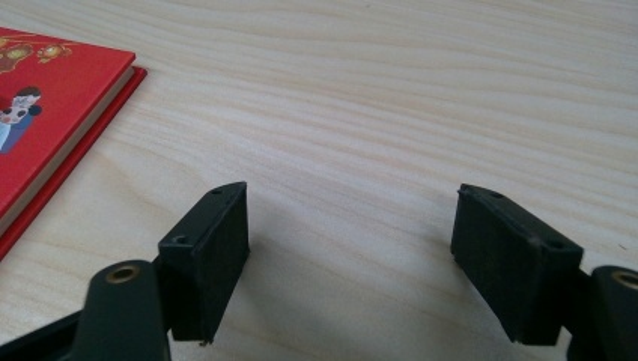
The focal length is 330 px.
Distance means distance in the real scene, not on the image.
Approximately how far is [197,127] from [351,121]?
6.2 centimetres

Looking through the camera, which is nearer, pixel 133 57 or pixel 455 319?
pixel 455 319

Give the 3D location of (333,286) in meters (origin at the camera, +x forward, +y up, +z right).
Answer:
(0.099, -0.032, 0.005)

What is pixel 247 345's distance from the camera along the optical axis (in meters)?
0.09

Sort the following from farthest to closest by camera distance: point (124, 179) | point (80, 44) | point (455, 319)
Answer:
point (80, 44), point (124, 179), point (455, 319)

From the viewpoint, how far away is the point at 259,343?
0.09 metres

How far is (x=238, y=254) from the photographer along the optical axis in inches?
3.32

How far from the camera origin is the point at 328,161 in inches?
4.81

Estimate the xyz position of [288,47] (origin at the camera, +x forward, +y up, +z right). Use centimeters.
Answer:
(15.6, 6.3, -1.4)

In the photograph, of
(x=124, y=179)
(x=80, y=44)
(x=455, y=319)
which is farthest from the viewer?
(x=80, y=44)

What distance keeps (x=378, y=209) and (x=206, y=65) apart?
10.2 cm

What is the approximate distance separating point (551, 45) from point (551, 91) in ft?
0.11

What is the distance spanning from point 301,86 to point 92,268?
0.334ft

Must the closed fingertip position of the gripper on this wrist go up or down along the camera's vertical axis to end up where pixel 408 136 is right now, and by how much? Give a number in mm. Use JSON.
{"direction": "up", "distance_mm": 24}

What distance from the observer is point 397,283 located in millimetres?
99

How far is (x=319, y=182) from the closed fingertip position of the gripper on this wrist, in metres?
0.01

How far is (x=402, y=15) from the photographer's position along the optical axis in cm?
16.9

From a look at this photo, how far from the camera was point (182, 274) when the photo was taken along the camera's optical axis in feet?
0.20

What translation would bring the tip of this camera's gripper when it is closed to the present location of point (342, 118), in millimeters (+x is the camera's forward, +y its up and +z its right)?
(21, 32, 1)

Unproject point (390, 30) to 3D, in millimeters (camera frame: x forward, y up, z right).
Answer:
(162, 74, 36)

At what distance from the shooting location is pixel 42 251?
0.342 feet

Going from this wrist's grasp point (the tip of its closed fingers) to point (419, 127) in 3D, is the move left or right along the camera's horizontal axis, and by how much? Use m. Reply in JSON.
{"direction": "right", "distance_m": 0.031}

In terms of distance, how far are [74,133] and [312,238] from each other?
9.5 cm

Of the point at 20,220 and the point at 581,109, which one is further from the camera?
the point at 581,109

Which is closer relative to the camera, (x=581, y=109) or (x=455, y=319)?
(x=455, y=319)

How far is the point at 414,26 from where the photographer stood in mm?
164

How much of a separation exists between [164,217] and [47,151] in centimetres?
4.7
